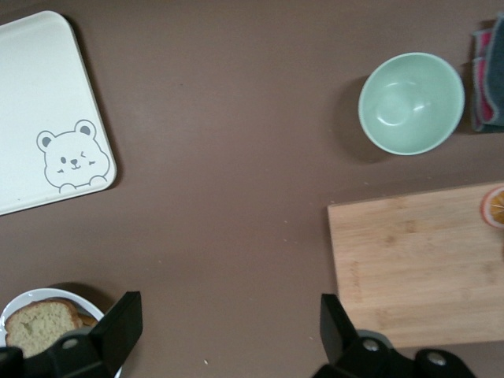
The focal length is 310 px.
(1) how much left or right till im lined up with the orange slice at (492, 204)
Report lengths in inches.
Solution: I'd say 13.3 inches right.
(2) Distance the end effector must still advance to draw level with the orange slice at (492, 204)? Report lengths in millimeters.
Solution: 246 millimeters or so.
